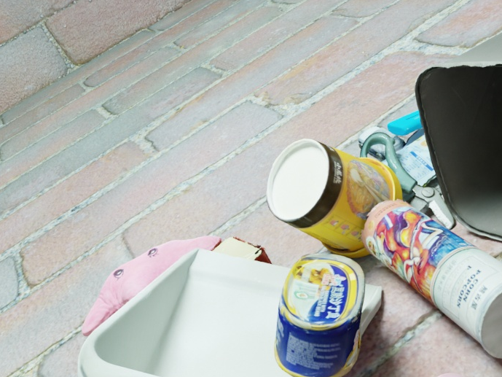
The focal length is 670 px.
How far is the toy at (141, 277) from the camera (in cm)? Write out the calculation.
Endpoints: (81, 332), (219, 237)
Real span ≈ 20.7 cm
Span in pixels = √((219 - 81)² + (332 - 237)²) = 168 px
Depth = focal length × real span / span in pixels = 670 × 20.7 / 168 = 82.6 cm
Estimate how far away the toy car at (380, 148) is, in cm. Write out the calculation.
Endpoints: (368, 156), (397, 135)
Real span ≈ 5.1 cm
Span in pixels = √((397 - 368)² + (156 - 135)²) = 36 px
Depth = focal length × real span / span in pixels = 670 × 5.1 / 36 = 94.9 cm
